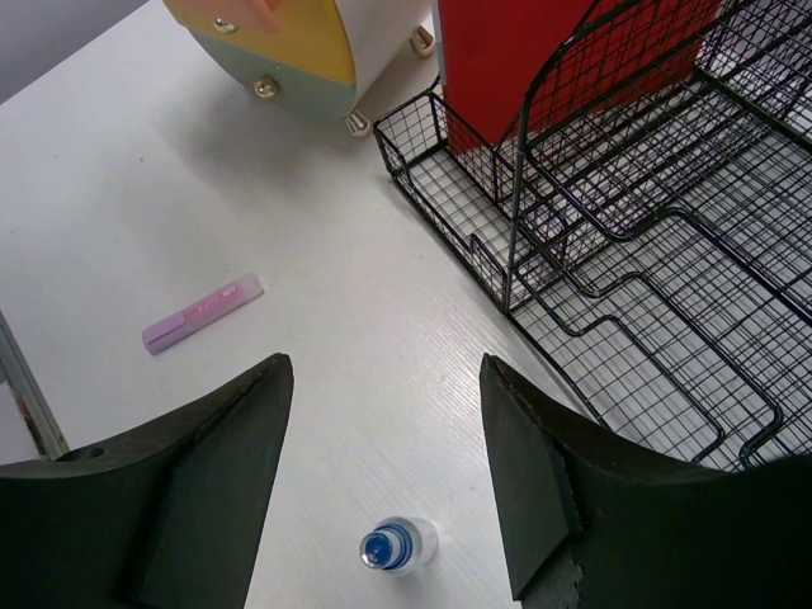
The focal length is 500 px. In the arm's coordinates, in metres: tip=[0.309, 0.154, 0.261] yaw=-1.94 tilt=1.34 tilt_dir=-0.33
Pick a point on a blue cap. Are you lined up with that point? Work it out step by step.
Blue cap: pixel (396, 547)
Going straight down, the gripper lands at: (451, 477)
Error right in the image ≈ -0.021 m
Error up in the image ≈ -0.049 m
Image right, in the arm's axes = (cos(yaw), sin(yaw)) = (cos(-1.94), sin(-1.94)) = (-0.361, -0.933)
Image up, in the arm's axes = (-sin(yaw), cos(yaw)) = (0.933, -0.361)
Move = error right × image right + error up × image up = -0.021 × (-0.361, -0.933) + (-0.049) × (0.933, -0.361) = (-0.038, 0.037) m
Target = tip + move = (0.309, 0.154) + (-0.038, 0.037) = (0.271, 0.191) m
Distance to move = √((-0.038)² + 0.037²) = 0.053 m
Lined up (within 0.02 m)? 0.053 ≥ 0.02, so no
